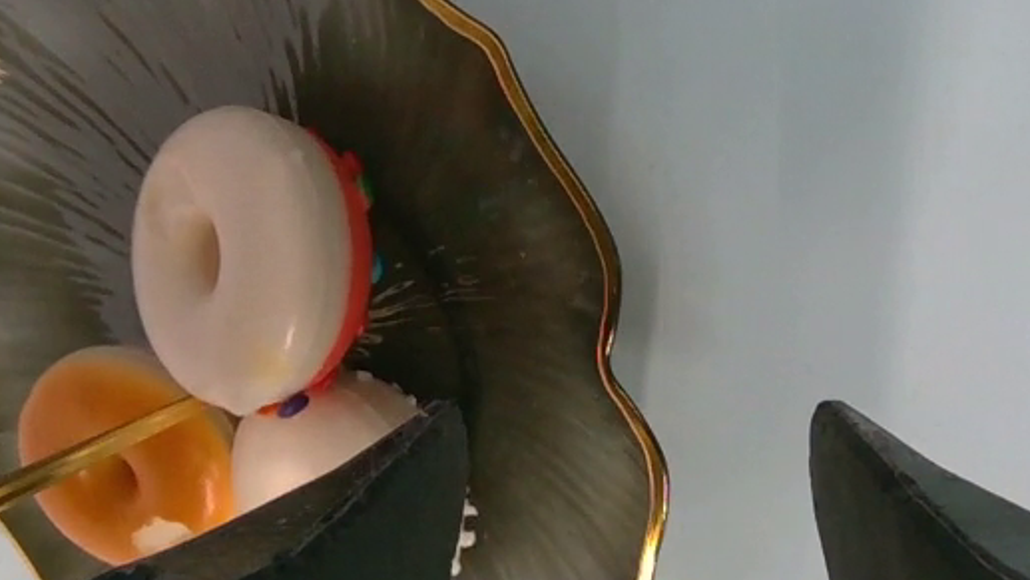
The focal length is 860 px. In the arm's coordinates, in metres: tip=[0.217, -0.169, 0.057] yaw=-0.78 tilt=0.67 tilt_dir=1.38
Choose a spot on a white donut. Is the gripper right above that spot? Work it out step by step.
White donut: at (242, 216)
Spot straight below the gripper: (730, 323)
Gap right in the picture ≈ -0.095 m
Gap up in the picture ≈ 0.026 m
Picture right, in the arm's axes = (cos(yaw), sin(yaw)) = (cos(-0.78), sin(-0.78)) = (0.711, -0.703)
Picture up, in the arm's axes = (-sin(yaw), cos(yaw)) = (0.703, 0.711)
Move = gap right · picture right + gap up · picture up = -0.095 · (0.711, -0.703) + 0.026 · (0.703, 0.711) = (-0.049, 0.085) m
Goal = tip + move = (0.217, -0.169) + (-0.049, 0.085) = (0.168, -0.084) m
Distance to move = √((-0.049)² + 0.085²) = 0.098 m
Lined up (within 0.02 m)? 0.098 ≥ 0.02, so no
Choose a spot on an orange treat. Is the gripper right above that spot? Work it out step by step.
Orange treat: at (148, 499)
Spot straight below the gripper: (730, 323)
Gap right in the picture ≈ -0.150 m
Gap up in the picture ≈ -0.056 m
Picture right, in the arm's axes = (cos(yaw), sin(yaw)) = (cos(-0.78), sin(-0.78)) = (0.711, -0.703)
Picture up, in the arm's axes = (-sin(yaw), cos(yaw)) = (0.703, 0.711)
Move = gap right · picture right + gap up · picture up = -0.150 · (0.711, -0.703) + (-0.056) · (0.703, 0.711) = (-0.146, 0.066) m
Goal = tip + move = (0.217, -0.169) + (-0.146, 0.066) = (0.071, -0.103) m
Distance to move = √((-0.146)² + 0.066²) = 0.160 m
Lined up (within 0.02 m)? 0.160 ≥ 0.02, so no
